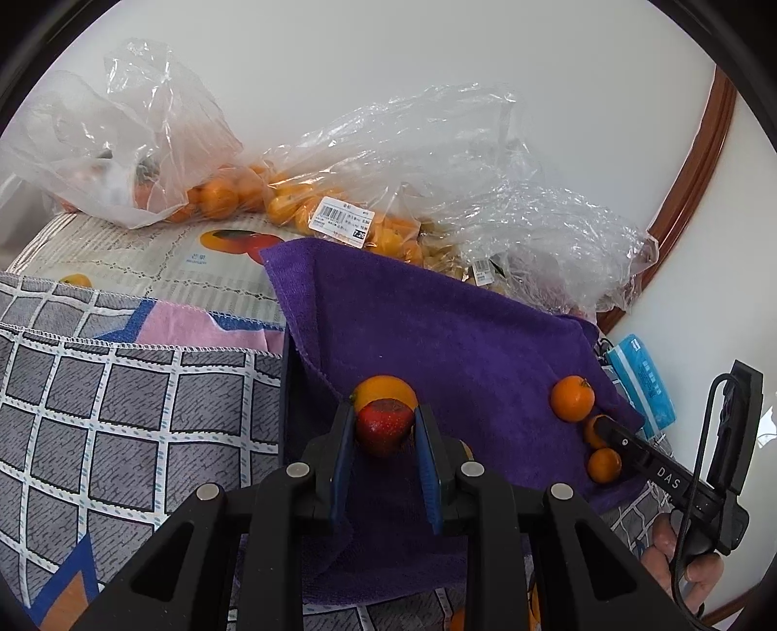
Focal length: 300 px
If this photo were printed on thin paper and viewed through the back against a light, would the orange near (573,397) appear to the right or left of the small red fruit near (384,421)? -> Left.
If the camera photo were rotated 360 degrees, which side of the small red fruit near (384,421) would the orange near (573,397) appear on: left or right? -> Right.
